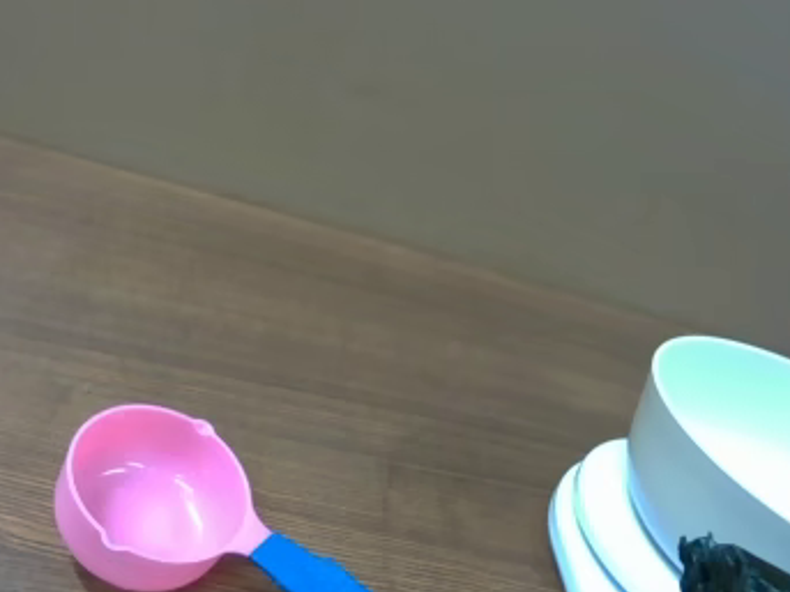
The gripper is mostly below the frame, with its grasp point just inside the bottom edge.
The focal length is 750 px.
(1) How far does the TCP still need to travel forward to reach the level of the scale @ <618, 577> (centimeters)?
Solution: Approximately 16.8 centimeters.
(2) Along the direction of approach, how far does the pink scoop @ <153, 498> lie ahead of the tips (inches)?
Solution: It's 6.8 inches.
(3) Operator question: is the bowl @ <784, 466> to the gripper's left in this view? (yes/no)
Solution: no
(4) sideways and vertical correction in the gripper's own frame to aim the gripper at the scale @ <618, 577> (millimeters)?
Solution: The sideways and vertical offset from the gripper's axis to the scale @ <618, 577> is 117 millimeters to the right and 171 millimeters down.
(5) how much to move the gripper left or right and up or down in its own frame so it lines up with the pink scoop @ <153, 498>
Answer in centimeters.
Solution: You'd move 8.0 centimeters to the left and 13.2 centimeters down.
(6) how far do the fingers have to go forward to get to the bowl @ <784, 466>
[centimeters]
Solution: Approximately 24.9 centimeters.
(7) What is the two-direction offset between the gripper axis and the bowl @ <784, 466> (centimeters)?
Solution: Aligning the claw with the bowl @ <784, 466> in the gripper frame takes 23.3 centimeters to the right and 17.4 centimeters down.
